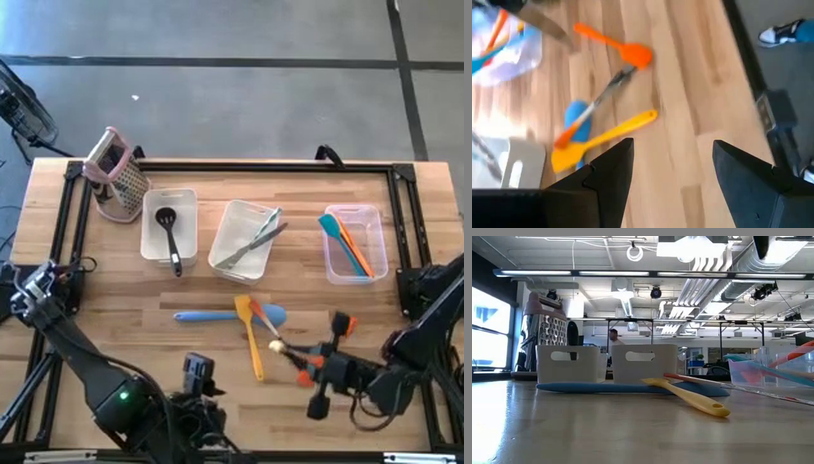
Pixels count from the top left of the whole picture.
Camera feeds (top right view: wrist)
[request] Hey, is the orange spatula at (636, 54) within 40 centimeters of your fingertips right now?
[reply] Yes
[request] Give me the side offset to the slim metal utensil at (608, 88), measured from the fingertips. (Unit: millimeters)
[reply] Left 92 millimeters
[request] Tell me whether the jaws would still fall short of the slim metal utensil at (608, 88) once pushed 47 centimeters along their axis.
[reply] No
